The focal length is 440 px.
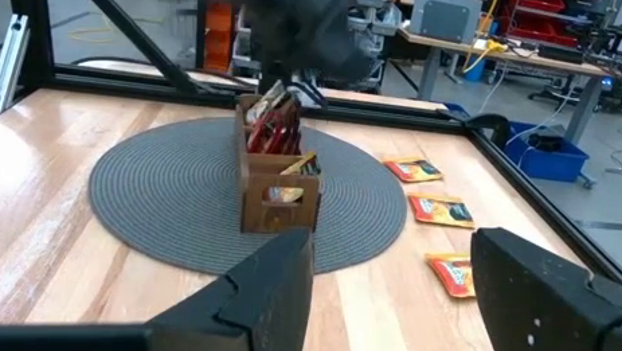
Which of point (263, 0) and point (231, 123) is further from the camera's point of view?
point (231, 123)

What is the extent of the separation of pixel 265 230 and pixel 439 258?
0.184 meters

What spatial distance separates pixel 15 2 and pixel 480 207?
698 mm

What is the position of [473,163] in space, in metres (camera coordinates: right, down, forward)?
(0.264, -0.020, 0.682)

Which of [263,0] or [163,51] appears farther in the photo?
[163,51]

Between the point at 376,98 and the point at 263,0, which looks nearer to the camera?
the point at 263,0

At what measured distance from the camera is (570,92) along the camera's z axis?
3572 mm

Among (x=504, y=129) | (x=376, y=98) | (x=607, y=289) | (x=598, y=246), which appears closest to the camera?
(x=607, y=289)

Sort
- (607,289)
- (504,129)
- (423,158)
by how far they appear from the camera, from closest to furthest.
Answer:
1. (607,289)
2. (423,158)
3. (504,129)

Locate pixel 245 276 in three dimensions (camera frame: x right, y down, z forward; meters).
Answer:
(-0.011, 0.017, 0.075)

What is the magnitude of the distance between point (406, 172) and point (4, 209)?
459mm

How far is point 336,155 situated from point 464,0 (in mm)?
1772

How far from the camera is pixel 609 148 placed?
10.120ft

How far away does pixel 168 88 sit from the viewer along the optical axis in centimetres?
72.0

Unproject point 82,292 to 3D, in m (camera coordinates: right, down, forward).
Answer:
(-0.175, 0.090, 0.355)

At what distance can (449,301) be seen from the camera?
0.399 metres

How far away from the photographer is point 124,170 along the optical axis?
515mm

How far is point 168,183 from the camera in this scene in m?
0.503

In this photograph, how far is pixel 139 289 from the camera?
1.196ft

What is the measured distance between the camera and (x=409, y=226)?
0.499 metres

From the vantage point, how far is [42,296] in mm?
346

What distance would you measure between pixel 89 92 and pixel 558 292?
0.748 m

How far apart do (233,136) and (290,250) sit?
56.4cm
